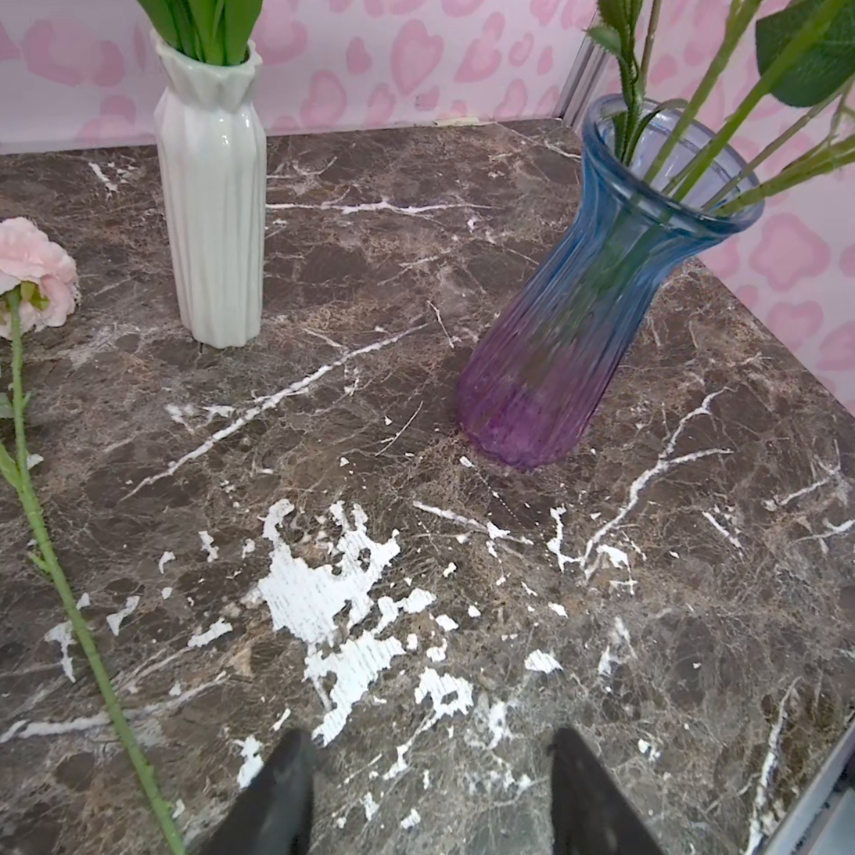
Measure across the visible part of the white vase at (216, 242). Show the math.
True span ≈ 17.7 cm
Edge pixels: (206, 64), (222, 347)
Apparent span = √((222 − 206)² + (347 − 64)²) = 283 px
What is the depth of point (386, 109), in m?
0.655
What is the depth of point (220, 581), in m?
0.317
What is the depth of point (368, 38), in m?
0.579
